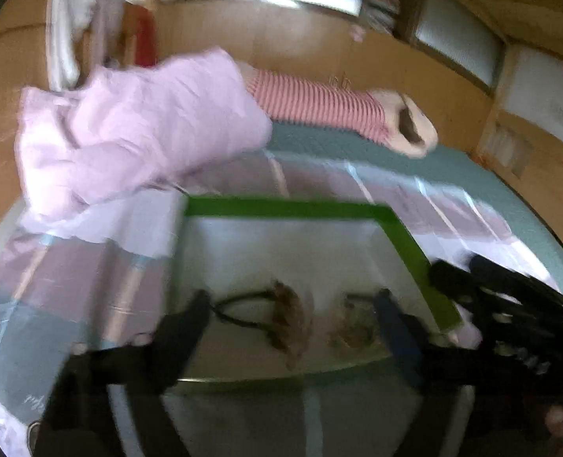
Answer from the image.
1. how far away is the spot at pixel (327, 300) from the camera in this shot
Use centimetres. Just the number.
27.0
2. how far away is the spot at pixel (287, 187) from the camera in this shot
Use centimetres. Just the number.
44.7
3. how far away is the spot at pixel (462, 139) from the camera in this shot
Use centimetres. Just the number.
113.5
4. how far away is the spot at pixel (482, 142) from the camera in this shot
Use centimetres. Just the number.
110.8
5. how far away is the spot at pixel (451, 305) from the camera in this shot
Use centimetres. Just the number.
19.9
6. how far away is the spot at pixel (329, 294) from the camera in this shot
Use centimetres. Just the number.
27.7
